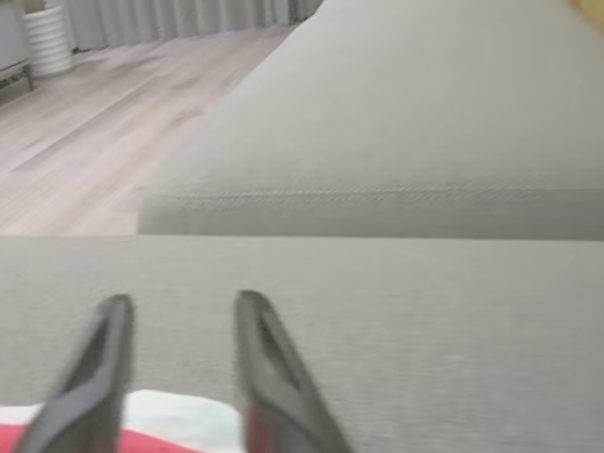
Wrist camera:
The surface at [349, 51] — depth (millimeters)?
927
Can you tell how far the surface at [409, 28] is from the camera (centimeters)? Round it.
103
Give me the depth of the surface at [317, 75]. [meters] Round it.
0.82
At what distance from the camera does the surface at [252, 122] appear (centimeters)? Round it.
70
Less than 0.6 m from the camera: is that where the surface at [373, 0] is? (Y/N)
N.
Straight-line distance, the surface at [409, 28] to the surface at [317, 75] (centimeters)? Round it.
28
